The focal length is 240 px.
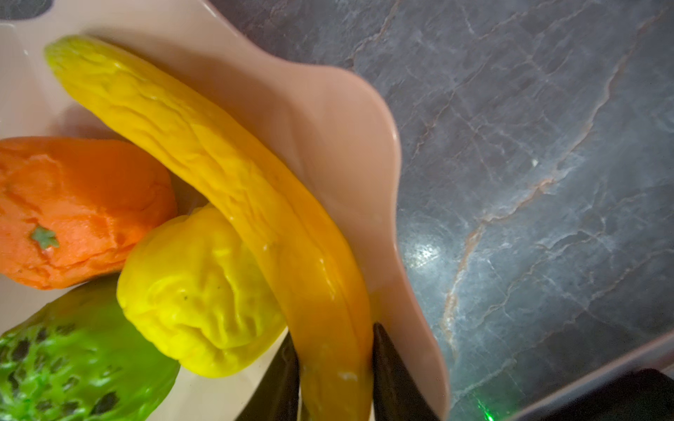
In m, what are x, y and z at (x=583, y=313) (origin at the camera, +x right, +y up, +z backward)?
(0.151, -0.061, -0.142)

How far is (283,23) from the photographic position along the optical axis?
5.38 inches

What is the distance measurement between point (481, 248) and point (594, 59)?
115 mm

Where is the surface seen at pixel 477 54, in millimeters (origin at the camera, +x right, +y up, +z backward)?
(81, 79, -133)

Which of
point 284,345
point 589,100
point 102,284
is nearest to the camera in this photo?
point 284,345

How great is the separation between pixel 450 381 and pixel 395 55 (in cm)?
18.9

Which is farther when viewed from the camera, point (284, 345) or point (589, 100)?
point (589, 100)

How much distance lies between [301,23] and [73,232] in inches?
5.59

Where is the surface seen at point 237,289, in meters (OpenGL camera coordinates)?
(-0.034, -0.029, -0.085)

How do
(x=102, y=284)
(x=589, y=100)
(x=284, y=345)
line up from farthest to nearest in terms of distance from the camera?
(x=589, y=100) → (x=102, y=284) → (x=284, y=345)

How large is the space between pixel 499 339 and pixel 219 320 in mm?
161

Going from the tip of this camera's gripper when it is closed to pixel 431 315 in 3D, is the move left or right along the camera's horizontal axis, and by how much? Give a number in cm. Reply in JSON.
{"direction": "right", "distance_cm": 6.2}

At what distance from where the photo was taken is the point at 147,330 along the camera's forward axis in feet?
0.27

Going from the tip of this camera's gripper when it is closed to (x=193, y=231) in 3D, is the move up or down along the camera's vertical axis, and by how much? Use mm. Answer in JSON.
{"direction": "up", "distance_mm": 41}

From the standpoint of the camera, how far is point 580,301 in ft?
0.47

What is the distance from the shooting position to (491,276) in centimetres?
14.3

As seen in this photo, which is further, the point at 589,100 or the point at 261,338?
the point at 589,100

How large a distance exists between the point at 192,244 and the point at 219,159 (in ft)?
0.10

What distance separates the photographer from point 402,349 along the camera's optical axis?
14.2 centimetres

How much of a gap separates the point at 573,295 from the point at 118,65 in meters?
0.25

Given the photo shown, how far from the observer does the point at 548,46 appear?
13.1 cm

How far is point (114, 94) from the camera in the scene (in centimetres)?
8.7

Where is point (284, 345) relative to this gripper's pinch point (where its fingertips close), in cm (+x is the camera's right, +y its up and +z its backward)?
(-1.5, 0.6, 1.4)

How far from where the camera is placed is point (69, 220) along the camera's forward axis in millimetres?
88

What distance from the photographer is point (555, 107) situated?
13.4 centimetres

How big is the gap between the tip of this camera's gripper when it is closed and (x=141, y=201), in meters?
0.10

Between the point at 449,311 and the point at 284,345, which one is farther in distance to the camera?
the point at 449,311
